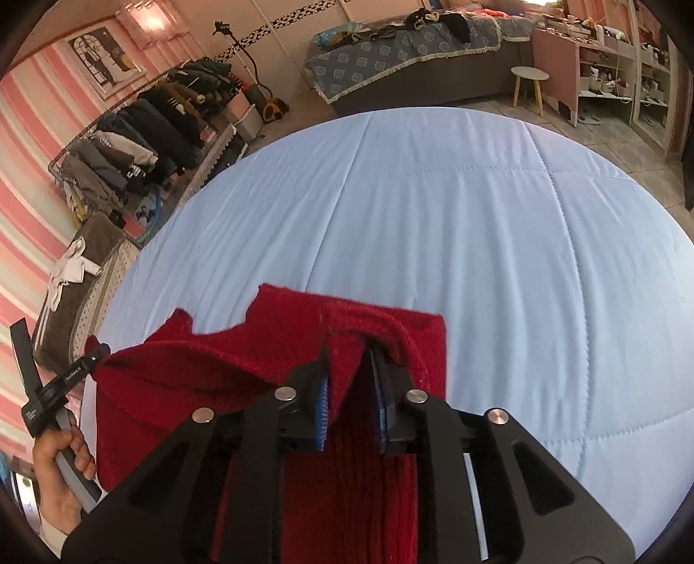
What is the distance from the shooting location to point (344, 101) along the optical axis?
5.197ft

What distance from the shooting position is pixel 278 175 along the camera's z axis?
39.9 cm

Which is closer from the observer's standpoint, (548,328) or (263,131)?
(548,328)

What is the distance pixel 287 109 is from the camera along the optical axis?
2.94m

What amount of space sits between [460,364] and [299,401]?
5.02 inches

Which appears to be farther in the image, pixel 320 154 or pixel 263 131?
pixel 263 131

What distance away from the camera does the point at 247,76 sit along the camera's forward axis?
2.47m

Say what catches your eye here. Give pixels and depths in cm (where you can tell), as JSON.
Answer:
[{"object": "clothes rack", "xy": [152, 130], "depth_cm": 127.2}, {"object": "small white stool", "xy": [529, 74]}]

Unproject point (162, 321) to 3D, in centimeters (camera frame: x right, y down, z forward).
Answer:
(-27.8, 6.6, 33.1)

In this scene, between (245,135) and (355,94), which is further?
(245,135)

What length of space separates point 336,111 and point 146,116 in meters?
1.40

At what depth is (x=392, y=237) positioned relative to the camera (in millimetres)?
243

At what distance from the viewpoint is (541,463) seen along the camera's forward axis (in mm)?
43

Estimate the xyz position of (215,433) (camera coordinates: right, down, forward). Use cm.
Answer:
(-3.8, 4.5, 6.1)

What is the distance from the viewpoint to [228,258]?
0.33 meters

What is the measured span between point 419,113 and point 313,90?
3.54m

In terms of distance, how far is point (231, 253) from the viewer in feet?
1.10

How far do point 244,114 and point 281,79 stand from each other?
780mm
